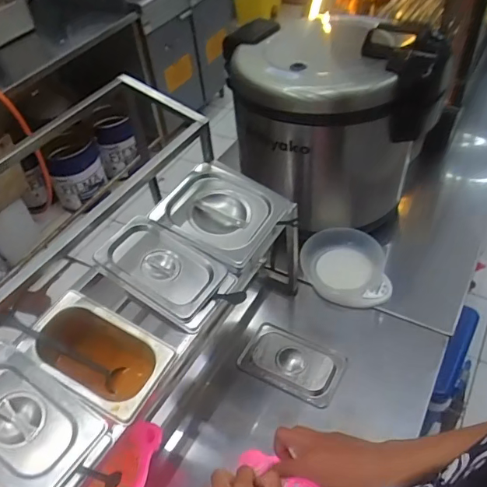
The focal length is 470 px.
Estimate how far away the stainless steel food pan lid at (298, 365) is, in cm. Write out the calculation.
Endpoints: (249, 341), (337, 385)
True size ≈ 17.7 cm
Apparent size = √((337 - 249)² + (385 - 341)²) = 98 px
Distance from the camera = focal length · true size / apparent size = 470 · 17.7 / 98 = 84.9 cm
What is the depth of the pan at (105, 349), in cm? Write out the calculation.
Endpoints: (42, 316), (151, 393)
True size ≈ 17.7 cm
Apparent size = √((151 - 42)² + (393 - 316)²) = 133 px
Distance from the camera = focal length · true size / apparent size = 470 · 17.7 / 133 = 62.5 cm
